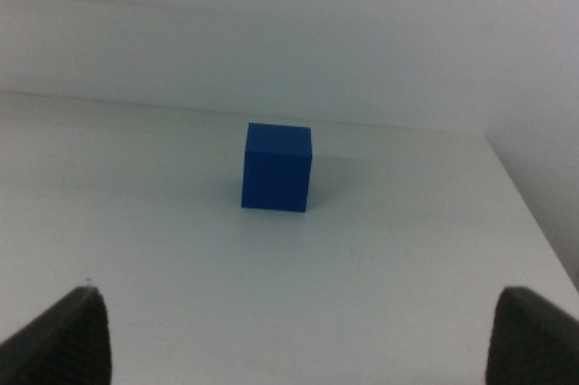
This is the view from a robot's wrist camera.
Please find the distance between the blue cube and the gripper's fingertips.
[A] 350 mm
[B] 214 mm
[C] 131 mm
A
